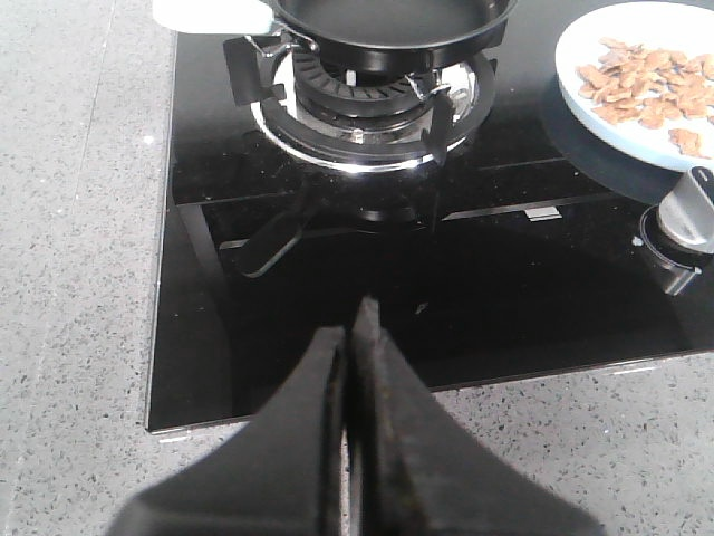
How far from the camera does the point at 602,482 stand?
0.829 ft

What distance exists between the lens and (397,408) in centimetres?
8.3

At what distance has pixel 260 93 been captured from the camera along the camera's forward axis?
387 mm

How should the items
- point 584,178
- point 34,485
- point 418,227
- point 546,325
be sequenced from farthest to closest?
point 584,178 → point 418,227 → point 546,325 → point 34,485

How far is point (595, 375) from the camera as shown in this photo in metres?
0.28

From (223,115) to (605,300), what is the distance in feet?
0.95

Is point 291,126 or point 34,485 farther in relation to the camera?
point 291,126

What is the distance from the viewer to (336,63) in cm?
33.0

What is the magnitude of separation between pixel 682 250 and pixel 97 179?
1.220 feet

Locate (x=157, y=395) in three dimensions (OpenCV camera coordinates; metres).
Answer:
(-0.101, 0.077, 0.279)

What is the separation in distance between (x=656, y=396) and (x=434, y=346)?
11.2 cm

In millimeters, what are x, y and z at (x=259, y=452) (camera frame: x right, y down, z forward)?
(-12, 26, 69)

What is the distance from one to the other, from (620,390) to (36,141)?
0.41 metres

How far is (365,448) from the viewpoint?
0.09 m

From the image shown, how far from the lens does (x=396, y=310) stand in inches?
12.05

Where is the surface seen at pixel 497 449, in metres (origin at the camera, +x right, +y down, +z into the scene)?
(0.066, 0.098, 0.262)

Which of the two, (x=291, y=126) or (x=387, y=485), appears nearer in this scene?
(x=387, y=485)

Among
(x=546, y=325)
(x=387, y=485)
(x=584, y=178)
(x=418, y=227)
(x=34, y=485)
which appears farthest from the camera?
(x=584, y=178)

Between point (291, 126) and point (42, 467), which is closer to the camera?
point (42, 467)

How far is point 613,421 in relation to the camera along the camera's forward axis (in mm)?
270

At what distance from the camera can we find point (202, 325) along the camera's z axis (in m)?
0.30

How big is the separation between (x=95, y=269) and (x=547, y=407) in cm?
26.6

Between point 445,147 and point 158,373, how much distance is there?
8.45 inches
